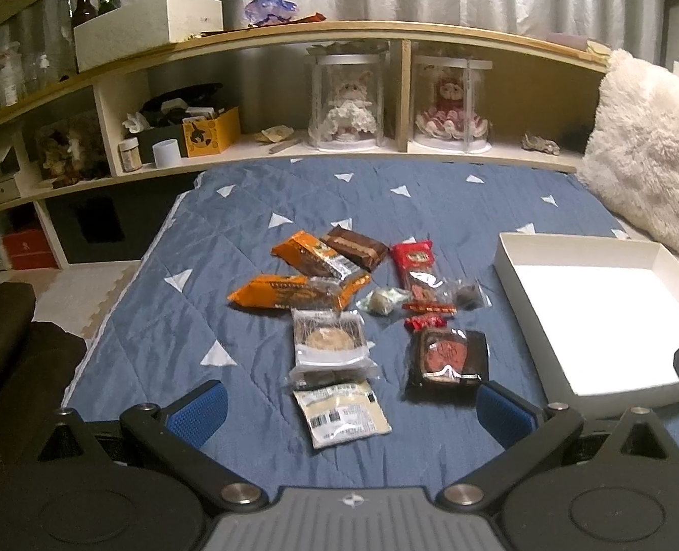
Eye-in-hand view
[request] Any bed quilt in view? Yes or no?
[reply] Yes
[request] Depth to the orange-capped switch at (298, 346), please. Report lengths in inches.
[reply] I don't see any orange-capped switch in this image.
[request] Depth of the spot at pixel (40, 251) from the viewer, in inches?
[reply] 38.1 inches
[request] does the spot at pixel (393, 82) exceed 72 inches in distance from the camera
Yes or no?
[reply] No
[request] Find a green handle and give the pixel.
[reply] There isn't a green handle in this view.
